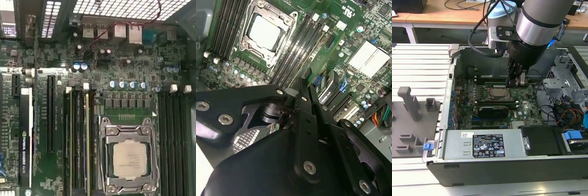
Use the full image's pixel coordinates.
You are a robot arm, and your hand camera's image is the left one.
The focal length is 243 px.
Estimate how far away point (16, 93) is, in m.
0.28
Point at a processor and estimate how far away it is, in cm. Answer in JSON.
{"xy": [130, 160], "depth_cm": 29.3}
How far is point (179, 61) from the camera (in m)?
0.33
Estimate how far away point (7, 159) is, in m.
0.27
